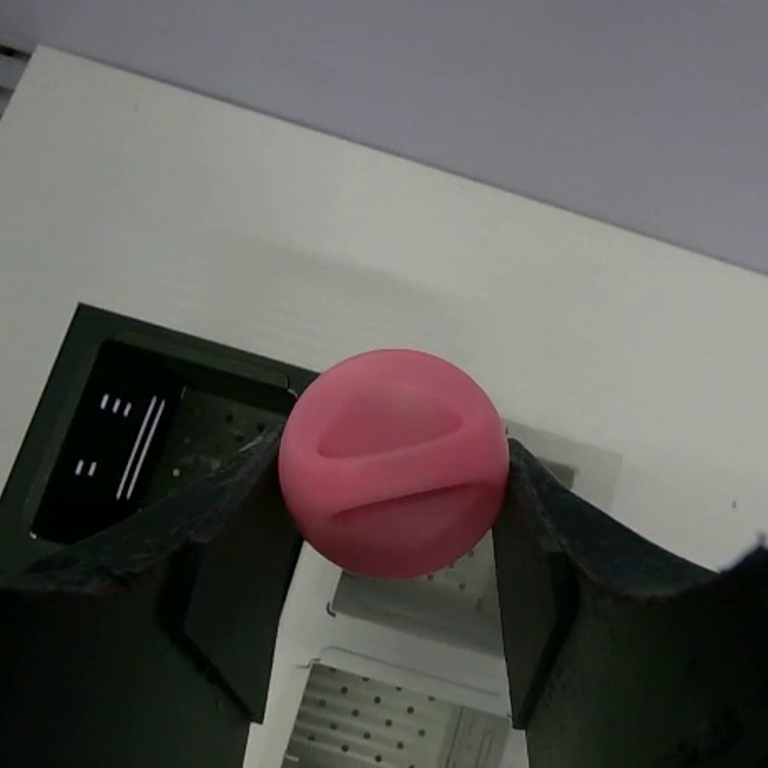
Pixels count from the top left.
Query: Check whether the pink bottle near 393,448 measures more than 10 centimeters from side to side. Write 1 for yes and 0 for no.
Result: 0
